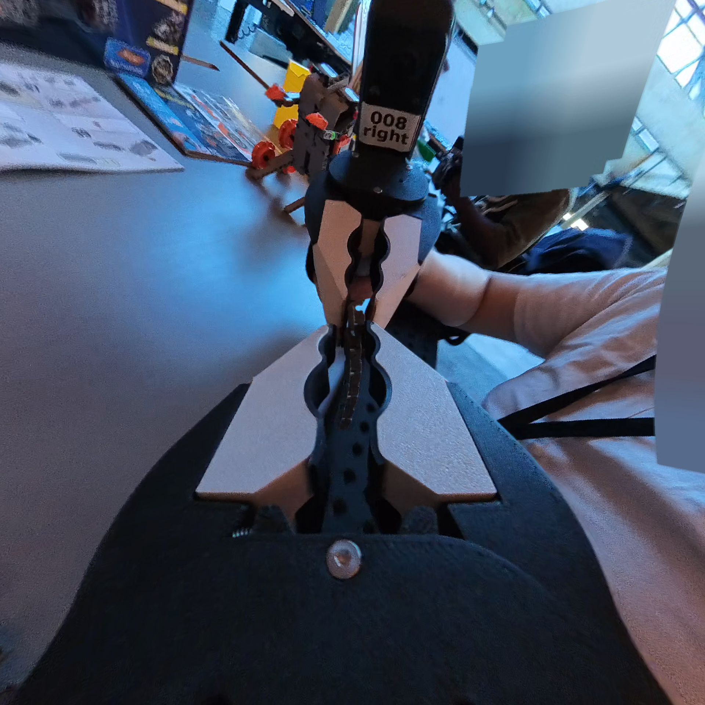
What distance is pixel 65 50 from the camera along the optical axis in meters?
0.299

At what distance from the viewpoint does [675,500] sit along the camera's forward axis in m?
0.186

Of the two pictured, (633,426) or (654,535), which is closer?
(654,535)

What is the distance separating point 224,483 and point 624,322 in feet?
1.307

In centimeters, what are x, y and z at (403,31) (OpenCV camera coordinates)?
(2.6, -16.4, 15.1)

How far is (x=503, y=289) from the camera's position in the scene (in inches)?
16.50

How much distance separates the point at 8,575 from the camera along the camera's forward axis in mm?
109

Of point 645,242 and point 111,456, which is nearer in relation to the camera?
point 111,456

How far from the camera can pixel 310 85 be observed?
335 millimetres

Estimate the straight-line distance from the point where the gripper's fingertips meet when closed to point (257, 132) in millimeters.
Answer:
536

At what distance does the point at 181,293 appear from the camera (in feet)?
0.741

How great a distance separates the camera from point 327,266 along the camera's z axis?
0.548 feet

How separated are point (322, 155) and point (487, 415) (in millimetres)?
409

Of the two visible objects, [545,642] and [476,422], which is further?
[476,422]

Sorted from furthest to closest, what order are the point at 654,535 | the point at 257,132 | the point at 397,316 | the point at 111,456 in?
the point at 257,132 > the point at 397,316 > the point at 654,535 > the point at 111,456

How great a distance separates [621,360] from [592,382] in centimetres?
3.3

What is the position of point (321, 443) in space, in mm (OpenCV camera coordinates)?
(-8, 24, 77)

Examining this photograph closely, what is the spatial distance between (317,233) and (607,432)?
272 millimetres

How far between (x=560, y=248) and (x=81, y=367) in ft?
4.465

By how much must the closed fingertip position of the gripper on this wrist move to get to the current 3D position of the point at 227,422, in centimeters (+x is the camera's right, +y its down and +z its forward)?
(-3.4, 3.4, -7.1)

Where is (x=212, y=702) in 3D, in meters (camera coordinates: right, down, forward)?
(-0.018, 0.044, 0.037)

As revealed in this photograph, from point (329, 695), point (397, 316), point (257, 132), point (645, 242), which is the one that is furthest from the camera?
point (645, 242)

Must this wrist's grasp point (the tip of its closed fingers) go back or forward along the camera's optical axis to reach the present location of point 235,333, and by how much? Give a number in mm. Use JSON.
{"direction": "forward", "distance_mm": 83}

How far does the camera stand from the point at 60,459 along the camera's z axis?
0.442ft

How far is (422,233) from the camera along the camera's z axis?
19.2cm

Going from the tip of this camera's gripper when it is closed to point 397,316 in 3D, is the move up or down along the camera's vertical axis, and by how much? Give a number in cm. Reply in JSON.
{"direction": "up", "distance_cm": 3.1}

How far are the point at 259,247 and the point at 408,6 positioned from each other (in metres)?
0.226
